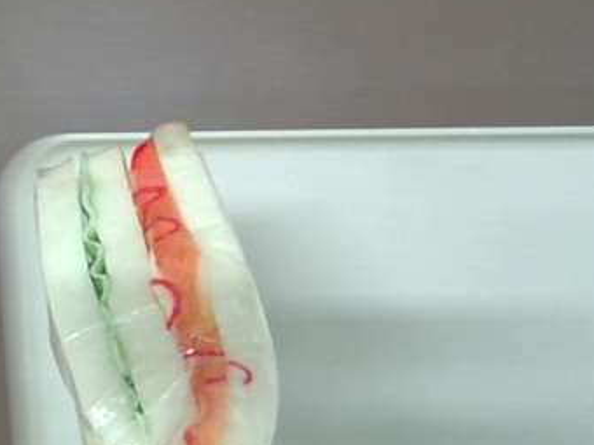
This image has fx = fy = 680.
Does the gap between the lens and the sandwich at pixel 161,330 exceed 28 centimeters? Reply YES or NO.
NO
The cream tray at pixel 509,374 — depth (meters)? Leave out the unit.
0.349
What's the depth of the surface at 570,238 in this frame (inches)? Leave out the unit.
13.7
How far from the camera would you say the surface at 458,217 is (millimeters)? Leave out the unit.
343
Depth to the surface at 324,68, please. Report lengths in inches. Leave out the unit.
13.2
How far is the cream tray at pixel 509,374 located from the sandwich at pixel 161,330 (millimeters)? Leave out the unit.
252
